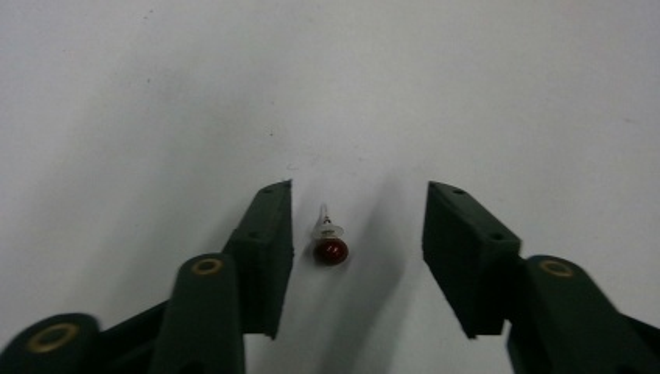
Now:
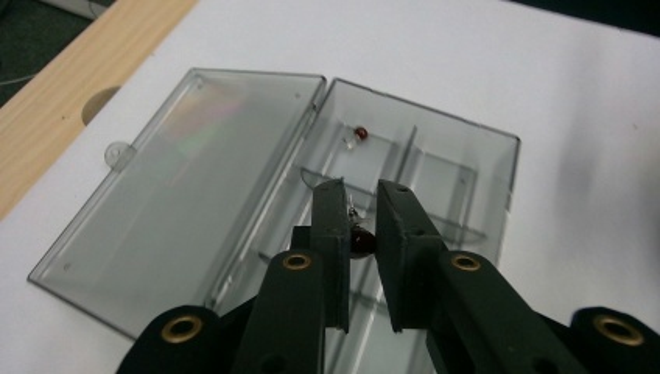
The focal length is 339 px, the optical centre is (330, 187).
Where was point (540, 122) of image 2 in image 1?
out of view
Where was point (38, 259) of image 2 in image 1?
out of view
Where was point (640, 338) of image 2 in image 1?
on the gripper
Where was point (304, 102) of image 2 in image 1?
out of view
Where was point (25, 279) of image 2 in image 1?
out of view
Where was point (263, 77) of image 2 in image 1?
out of view
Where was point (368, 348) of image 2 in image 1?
out of view
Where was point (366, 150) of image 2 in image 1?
out of view
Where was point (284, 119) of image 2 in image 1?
out of view
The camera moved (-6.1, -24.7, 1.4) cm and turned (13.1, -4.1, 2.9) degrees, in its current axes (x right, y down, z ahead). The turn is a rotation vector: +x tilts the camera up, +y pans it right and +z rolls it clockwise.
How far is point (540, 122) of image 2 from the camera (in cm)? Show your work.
In image 1: out of view, so can't triangulate
Estimated depth ~ 26.9 cm
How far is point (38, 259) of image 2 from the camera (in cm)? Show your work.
In image 1: out of view, so can't triangulate
Estimated depth ~ 21.2 cm
